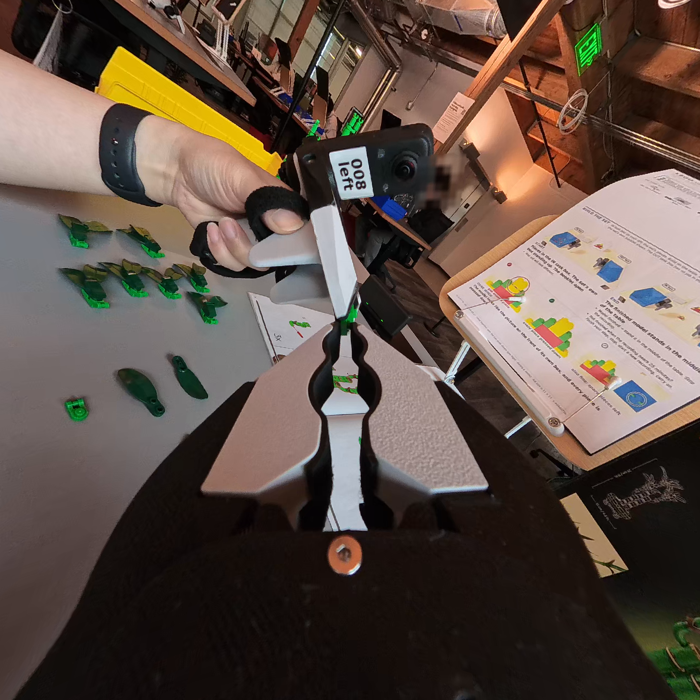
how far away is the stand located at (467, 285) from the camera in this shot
about 47.7cm

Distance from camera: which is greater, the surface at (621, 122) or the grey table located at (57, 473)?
the surface at (621, 122)

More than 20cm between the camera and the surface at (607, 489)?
yes

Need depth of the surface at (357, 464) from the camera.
about 30.2cm

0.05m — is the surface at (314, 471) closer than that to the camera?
no

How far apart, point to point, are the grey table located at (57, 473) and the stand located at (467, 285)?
about 50.3cm

